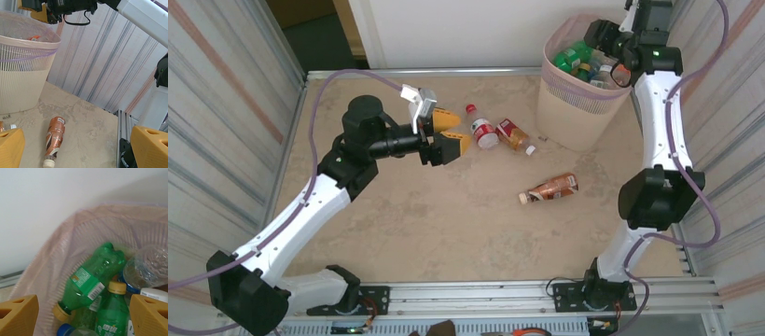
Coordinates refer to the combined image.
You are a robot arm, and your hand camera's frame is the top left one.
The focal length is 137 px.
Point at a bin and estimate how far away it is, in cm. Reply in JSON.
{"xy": [13, 84], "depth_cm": 42.4}
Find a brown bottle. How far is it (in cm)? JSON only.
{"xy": [54, 134], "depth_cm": 44.3}
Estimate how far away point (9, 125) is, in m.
0.47
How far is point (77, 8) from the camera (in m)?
0.36
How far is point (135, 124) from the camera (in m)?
0.73
